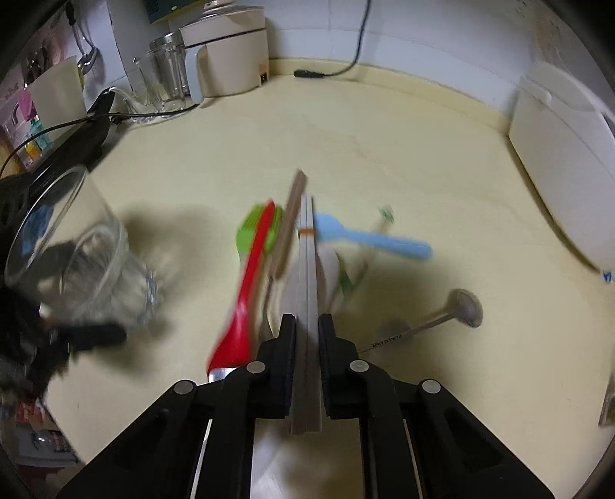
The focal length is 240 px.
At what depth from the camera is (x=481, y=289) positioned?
0.149 meters

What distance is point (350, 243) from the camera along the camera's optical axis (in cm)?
17.6

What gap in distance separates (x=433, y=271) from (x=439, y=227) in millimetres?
47

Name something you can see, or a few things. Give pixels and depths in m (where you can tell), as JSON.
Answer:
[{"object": "metal spoon", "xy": [465, 302], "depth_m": 0.141}, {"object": "green fork", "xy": [249, 229], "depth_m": 0.173}, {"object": "red spoon", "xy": [249, 276], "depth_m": 0.147}, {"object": "glass", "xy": [77, 260]}, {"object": "blue spoon", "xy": [368, 237], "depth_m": 0.175}]

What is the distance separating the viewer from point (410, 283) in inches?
6.18

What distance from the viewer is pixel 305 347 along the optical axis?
0.365 feet

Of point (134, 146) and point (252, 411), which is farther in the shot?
point (134, 146)

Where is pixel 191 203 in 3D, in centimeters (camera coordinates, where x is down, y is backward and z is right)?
(-5.9, -20.9, -10.9)

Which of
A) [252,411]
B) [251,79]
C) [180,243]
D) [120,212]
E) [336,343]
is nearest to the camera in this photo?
[252,411]

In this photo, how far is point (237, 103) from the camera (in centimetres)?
33.7

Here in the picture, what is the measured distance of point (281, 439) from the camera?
0.360 feet

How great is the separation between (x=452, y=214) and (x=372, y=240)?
93 millimetres

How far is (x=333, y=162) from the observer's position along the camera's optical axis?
228 mm

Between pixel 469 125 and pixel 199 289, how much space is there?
1.589ft

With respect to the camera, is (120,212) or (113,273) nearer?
(113,273)

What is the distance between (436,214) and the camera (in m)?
0.189

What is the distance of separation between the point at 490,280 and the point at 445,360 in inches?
3.29

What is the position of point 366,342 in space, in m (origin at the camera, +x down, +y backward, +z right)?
(0.049, -0.138, 0.039)
